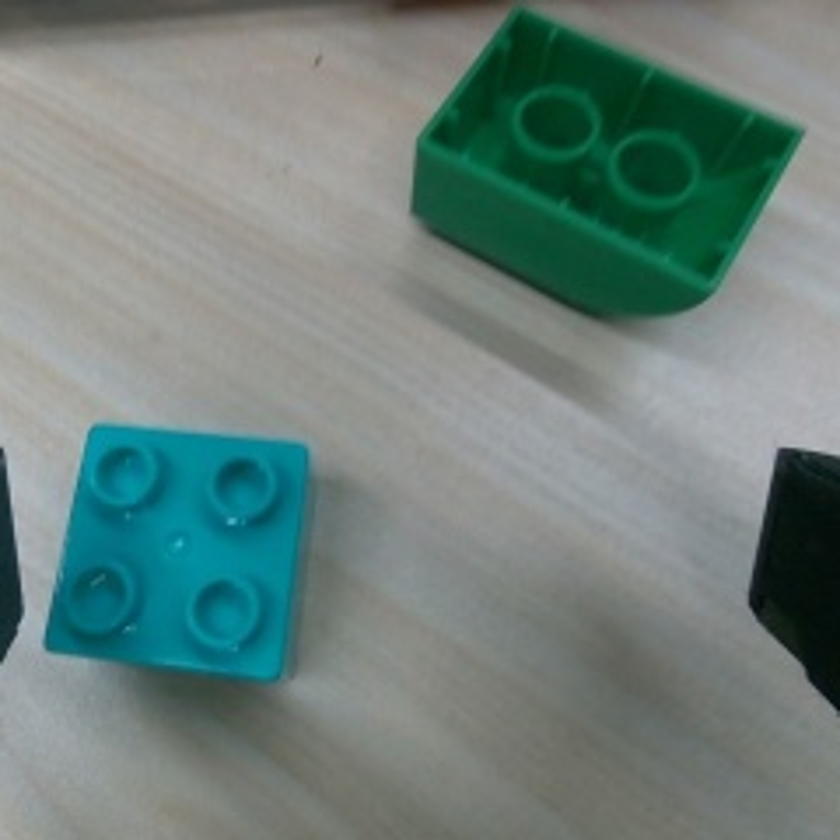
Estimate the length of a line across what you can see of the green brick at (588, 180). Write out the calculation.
Actual size ~ 3.6 cm
Edges: (537, 284), (646, 65)
Size in pixels = sqrt((646 - 537)**2 + (284 - 65)**2) = 245 px
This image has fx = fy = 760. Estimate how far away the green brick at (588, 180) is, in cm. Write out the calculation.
Distance = focal length * actual size / size in pixels = 760 * 3.6 / 245 = 11.2 cm
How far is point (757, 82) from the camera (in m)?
0.142
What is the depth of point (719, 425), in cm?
12.2
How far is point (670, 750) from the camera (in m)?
0.108
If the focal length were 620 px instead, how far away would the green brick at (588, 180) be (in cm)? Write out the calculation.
Distance = focal length * actual size / size in pixels = 620 * 3.6 / 245 = 9.1 cm
